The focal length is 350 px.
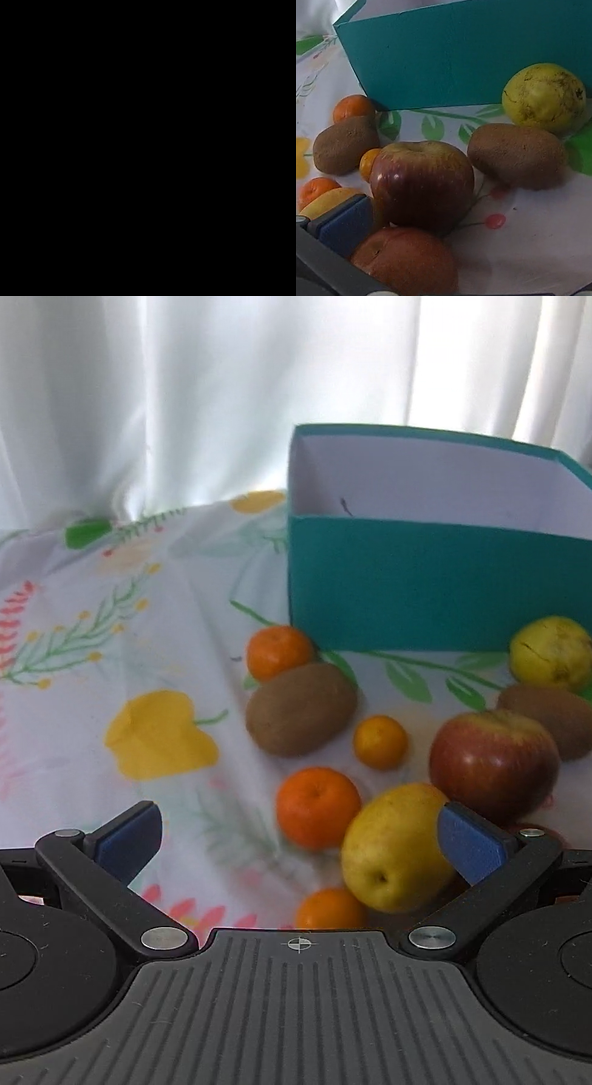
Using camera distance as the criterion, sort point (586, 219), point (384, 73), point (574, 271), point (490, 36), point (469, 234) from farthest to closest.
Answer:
point (384, 73)
point (490, 36)
point (469, 234)
point (586, 219)
point (574, 271)

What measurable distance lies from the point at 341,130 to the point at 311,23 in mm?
355

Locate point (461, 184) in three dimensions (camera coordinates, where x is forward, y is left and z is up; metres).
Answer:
(0.217, -0.011, -0.022)

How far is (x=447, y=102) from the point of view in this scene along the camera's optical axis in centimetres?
34.2

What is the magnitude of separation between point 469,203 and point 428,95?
142 millimetres

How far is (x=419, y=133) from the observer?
332 mm

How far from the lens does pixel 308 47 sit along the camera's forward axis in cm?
57.2

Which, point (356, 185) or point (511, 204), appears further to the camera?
point (356, 185)

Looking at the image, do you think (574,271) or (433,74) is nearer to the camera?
(574,271)

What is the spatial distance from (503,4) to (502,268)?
0.190m

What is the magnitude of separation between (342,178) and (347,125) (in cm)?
4.9

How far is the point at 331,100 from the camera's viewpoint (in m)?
0.423

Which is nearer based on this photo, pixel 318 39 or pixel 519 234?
pixel 519 234

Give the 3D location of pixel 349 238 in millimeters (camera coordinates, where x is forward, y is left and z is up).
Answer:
(112, 32, -30)

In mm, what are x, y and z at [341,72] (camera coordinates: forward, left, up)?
(465, 143, 100)

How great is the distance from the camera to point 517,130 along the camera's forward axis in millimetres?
246

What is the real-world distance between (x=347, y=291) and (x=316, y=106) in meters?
0.397

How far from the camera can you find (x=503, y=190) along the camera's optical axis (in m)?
0.256

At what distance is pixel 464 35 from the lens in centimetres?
27.9

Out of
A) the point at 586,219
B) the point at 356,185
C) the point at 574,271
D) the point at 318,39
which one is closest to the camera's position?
the point at 574,271

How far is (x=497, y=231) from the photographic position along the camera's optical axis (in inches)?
9.19

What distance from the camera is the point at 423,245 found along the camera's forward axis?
190mm

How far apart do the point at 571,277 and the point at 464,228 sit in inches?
3.26
